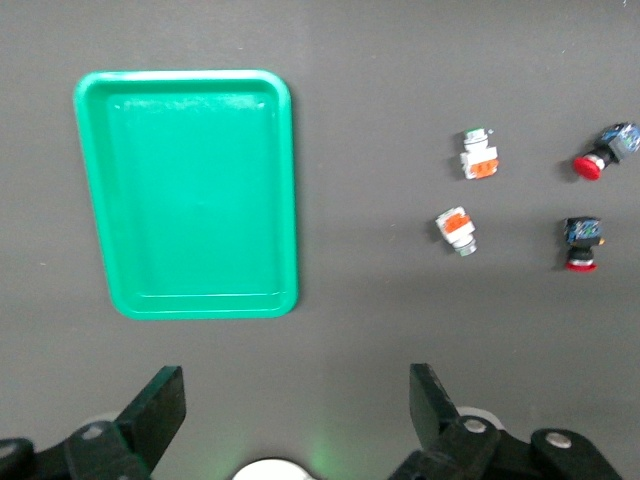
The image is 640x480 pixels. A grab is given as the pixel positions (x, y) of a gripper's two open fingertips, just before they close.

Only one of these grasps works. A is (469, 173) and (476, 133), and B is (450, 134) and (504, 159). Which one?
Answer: B

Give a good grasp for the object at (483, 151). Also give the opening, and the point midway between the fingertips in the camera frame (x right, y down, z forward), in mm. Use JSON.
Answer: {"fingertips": [[453, 158], [496, 146]], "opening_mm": 59, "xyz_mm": [204, -124, 519]}

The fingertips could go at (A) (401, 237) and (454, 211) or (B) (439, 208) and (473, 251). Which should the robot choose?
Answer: B

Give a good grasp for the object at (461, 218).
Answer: [[437, 241], [475, 222]]

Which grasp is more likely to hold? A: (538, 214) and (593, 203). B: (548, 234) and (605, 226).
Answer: B

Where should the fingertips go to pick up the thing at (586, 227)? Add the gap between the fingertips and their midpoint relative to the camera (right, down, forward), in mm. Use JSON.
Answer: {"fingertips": [[567, 271], [579, 211]], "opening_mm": 90, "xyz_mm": [362, -3, 557]}

